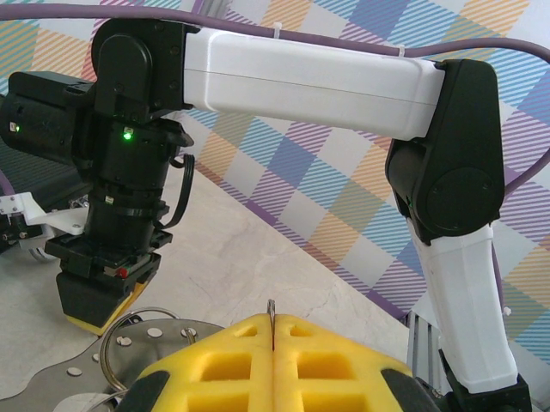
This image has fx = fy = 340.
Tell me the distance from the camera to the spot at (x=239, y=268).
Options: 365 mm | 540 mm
540 mm

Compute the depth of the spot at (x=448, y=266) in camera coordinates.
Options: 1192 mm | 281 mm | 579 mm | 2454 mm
281 mm

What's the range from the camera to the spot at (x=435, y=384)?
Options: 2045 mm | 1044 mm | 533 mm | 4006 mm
533 mm

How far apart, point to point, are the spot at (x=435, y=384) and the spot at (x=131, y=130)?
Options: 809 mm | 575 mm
575 mm

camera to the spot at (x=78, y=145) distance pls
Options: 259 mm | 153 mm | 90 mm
259 mm

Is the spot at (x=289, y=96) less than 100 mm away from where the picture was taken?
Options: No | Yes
No

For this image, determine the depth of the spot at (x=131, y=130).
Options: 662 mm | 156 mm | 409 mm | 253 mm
253 mm

